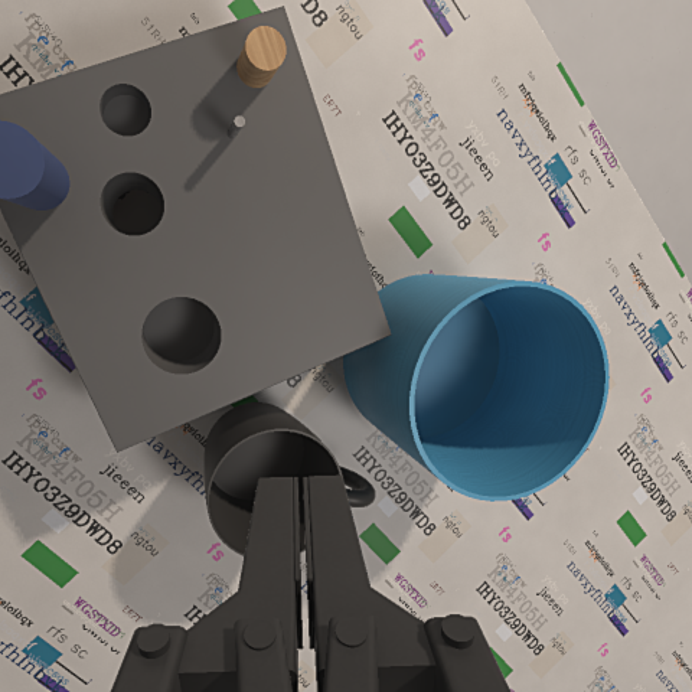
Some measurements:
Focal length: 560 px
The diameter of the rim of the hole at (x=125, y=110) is 22 millimetres.
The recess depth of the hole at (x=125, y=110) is 18 millimetres.
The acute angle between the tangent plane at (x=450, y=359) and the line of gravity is 90 deg.
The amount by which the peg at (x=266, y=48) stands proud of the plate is 26 millimetres.
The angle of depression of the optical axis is 69 deg.
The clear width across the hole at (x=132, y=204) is 27 millimetres.
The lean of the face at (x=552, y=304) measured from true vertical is 0 deg.
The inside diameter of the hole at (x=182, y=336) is 37 millimetres.
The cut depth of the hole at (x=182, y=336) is 34 millimetres.
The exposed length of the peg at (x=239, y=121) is 25 millimetres.
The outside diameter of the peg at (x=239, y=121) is 4 millimetres.
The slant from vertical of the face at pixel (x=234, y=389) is 90 deg.
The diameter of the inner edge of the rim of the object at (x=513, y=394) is 108 millimetres.
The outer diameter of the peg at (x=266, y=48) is 17 millimetres.
